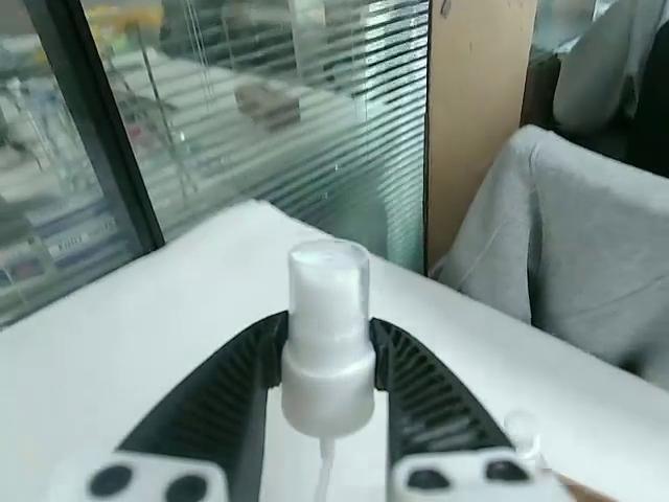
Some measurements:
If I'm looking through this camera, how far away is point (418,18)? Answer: Roughly 97.2 cm.
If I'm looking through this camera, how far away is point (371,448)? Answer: Roughly 42.2 cm.
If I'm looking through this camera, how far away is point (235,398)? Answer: Roughly 9.7 cm.
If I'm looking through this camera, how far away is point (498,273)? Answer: Roughly 51.2 cm.
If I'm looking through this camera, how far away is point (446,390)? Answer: Roughly 10.1 cm.
